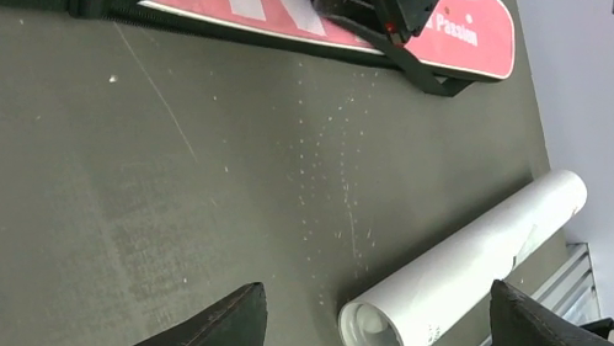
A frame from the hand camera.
**Question:** Would turning the camera left swing it away from or toward the white tube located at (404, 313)?
**Answer:** away from

**Question:** The white tube would fall on which page of a book spread, left or right, if the image is printed mirrored?
**Answer:** left

